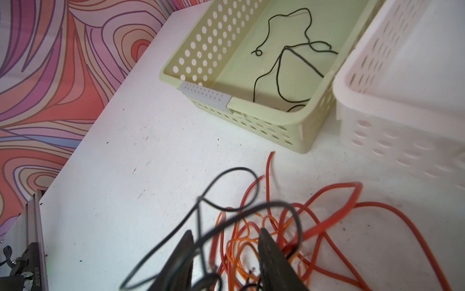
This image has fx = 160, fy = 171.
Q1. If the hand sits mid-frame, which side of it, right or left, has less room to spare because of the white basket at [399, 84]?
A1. right

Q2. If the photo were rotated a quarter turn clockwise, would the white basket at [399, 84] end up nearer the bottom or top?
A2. bottom

